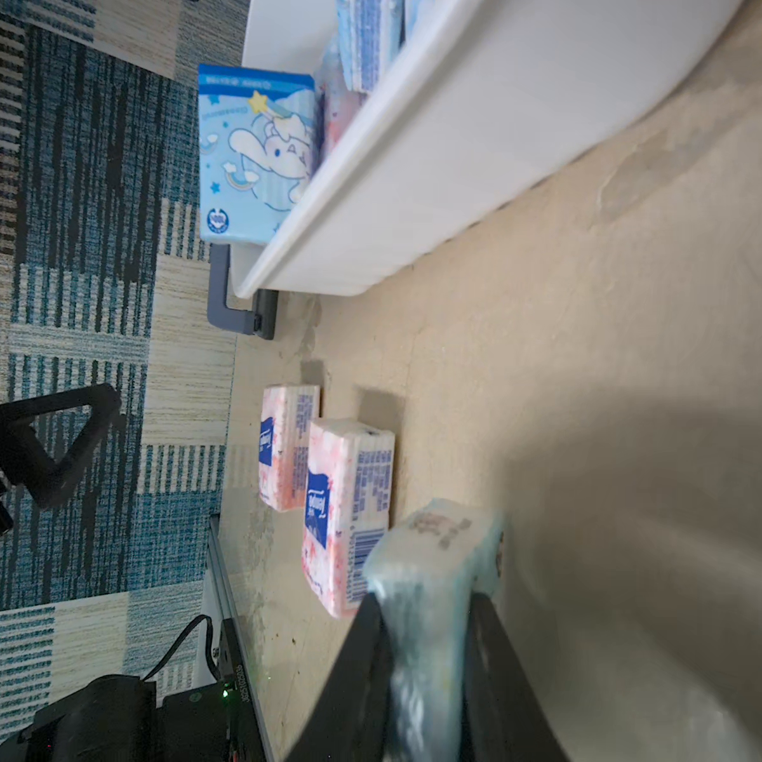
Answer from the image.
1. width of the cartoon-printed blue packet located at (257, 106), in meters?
Maybe 0.055 m.
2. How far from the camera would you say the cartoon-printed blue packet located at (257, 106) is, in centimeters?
Depth: 20.0 cm.
